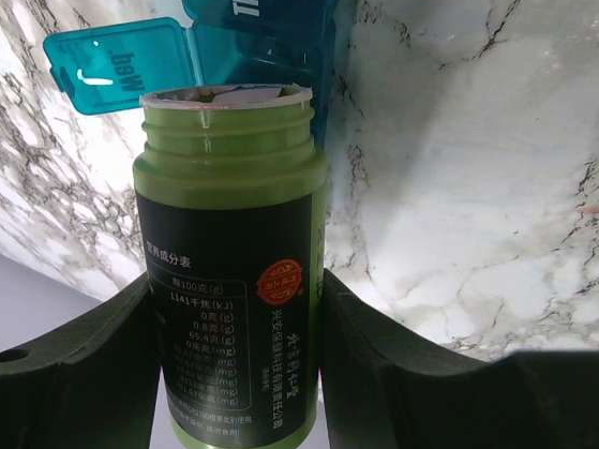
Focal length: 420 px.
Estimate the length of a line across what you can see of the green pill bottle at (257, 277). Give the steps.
Physical span ~ 4.5 cm
Edges: (150, 277), (322, 277)
Span in the image = 322 - 150 = 172 px
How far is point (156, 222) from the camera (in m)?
0.099
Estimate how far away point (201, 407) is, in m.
0.116
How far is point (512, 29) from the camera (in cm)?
10.3
